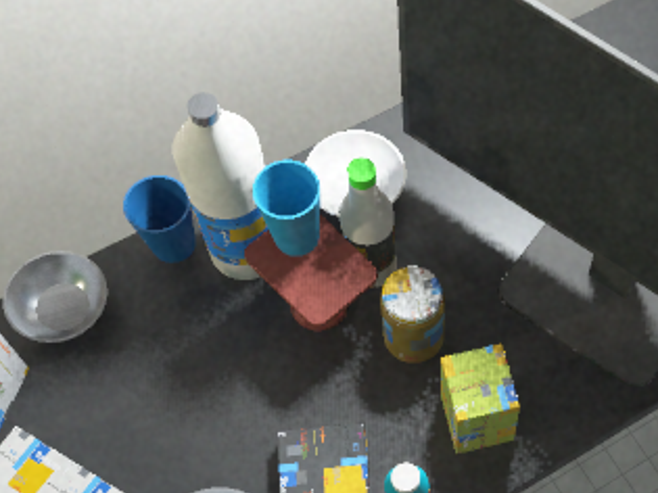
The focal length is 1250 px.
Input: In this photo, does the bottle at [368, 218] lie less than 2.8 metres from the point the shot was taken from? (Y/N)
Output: Y
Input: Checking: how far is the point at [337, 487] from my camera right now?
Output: 1.39 metres
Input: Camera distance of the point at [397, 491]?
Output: 1.32 metres
